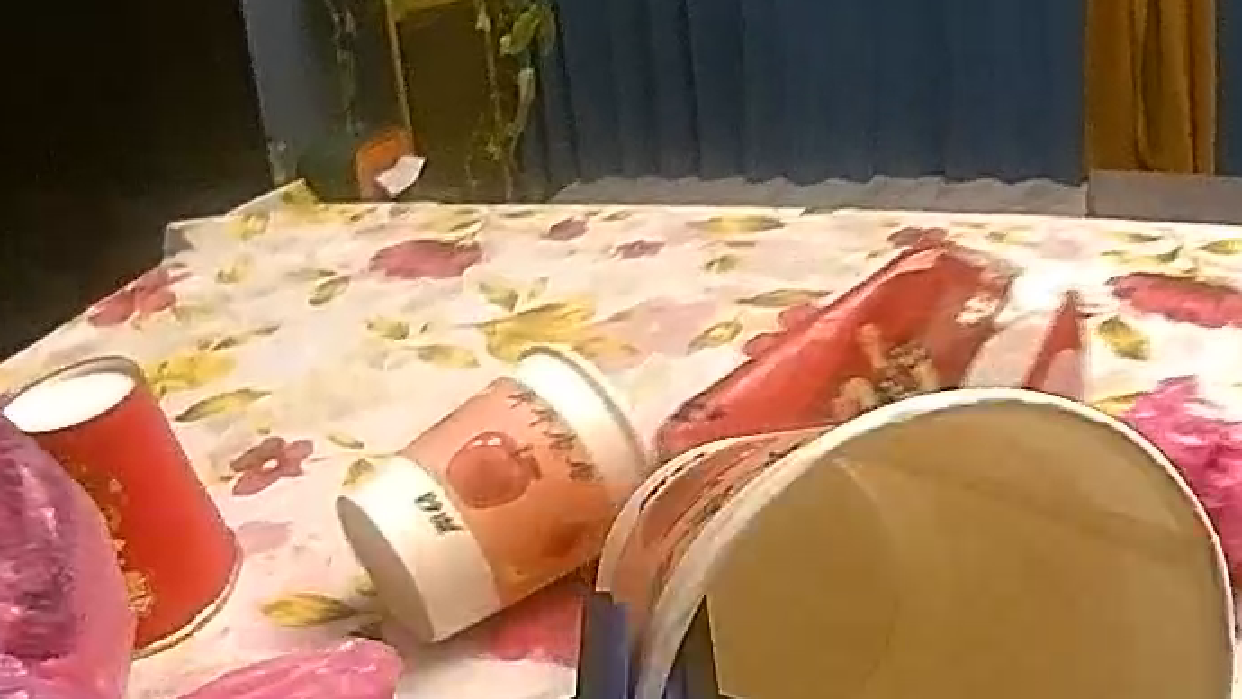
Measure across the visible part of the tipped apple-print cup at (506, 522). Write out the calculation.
Actual size ≈ 5.9 cm
Edge pixels: (440, 423), (551, 589)
Size in the image = sqrt((551 - 440)^2 + (589 - 423)^2) = 200 px
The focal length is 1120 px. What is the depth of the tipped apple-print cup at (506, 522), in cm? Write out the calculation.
Depth = focal length * actual size / size in the image = 1120 * 5.9 / 200 = 33.0 cm
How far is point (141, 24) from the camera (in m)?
1.51
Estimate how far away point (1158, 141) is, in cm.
277.4
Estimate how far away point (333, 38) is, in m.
2.18
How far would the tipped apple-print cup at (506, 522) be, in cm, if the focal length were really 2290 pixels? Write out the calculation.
Depth = focal length * actual size / size in the image = 2290 * 5.9 / 200 = 67.6 cm
